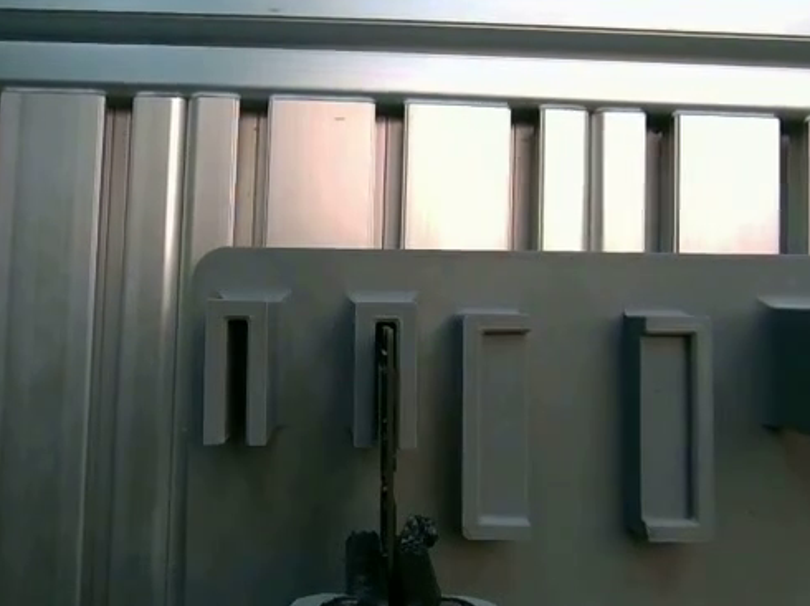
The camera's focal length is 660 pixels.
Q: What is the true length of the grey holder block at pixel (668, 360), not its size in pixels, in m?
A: Roughly 0.059 m
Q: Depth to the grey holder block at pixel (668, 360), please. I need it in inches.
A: Roughly 6.8 in
